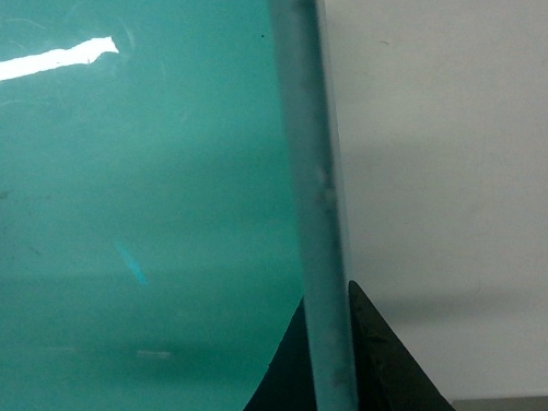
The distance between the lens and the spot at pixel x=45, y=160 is 0.171 m.
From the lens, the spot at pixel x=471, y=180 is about 0.223 m away.
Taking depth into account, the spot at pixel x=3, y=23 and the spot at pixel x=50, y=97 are 0.030 m apart.
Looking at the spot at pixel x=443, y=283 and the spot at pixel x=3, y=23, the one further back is the spot at pixel x=443, y=283.
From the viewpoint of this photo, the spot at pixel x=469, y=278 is 0.229 m away.
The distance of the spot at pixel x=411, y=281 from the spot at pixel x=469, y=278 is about 0.030 m.
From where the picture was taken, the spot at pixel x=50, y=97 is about 0.164 m away.
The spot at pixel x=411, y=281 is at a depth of 0.233 m.
